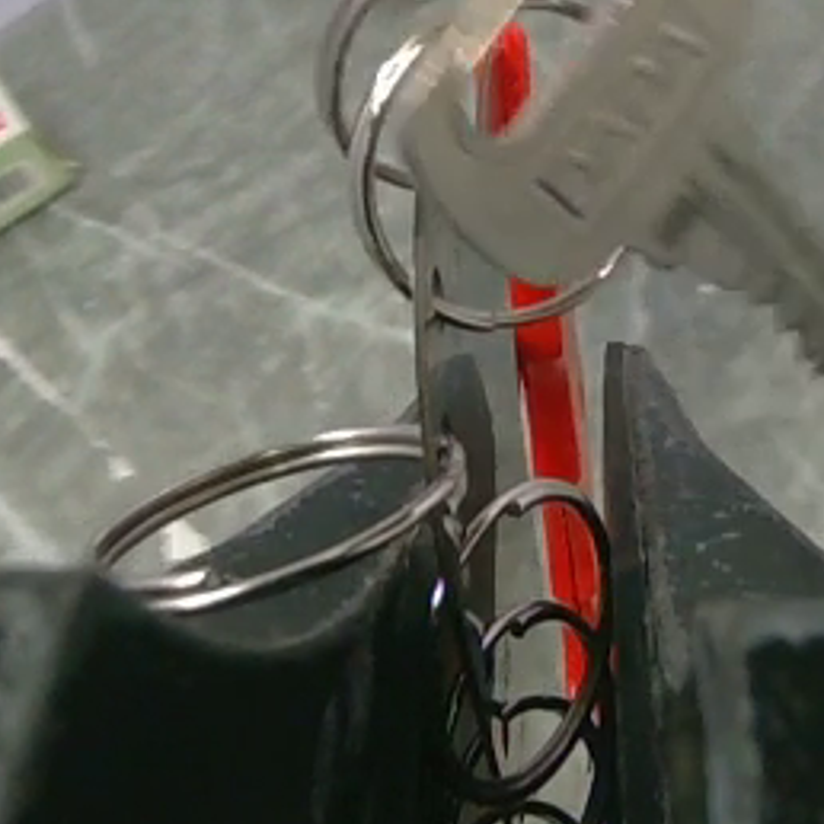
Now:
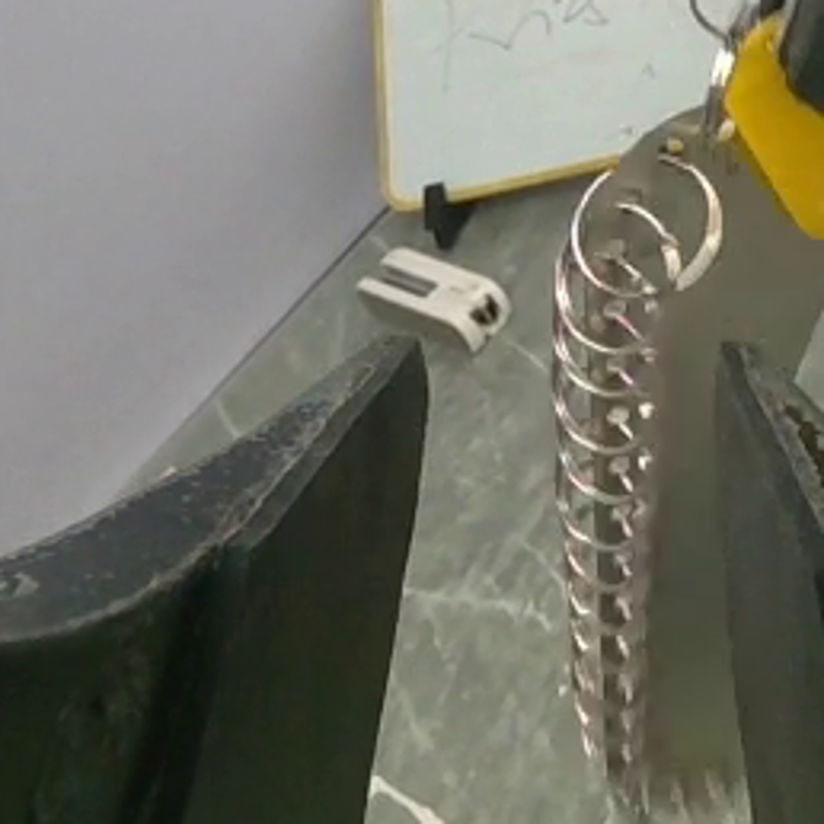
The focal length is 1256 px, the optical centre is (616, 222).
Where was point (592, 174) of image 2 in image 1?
out of view
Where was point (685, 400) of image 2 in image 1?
moved
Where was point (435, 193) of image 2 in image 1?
out of view
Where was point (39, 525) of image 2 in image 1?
out of view
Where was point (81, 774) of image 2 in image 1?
on the gripper
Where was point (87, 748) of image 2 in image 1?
on the gripper
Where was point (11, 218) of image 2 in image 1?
out of view
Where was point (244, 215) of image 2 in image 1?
out of view
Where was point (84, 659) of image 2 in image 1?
on the gripper
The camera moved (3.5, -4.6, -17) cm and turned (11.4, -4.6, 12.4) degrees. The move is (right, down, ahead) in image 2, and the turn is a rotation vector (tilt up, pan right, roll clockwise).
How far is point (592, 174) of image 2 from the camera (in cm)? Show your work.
Match in image 1: out of view, so can't triangulate
Depth by eye ≈ 76.2 cm
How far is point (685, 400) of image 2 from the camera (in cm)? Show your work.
Match in image 1: it moved, so can't triangulate
Depth by eye ≈ 18.7 cm
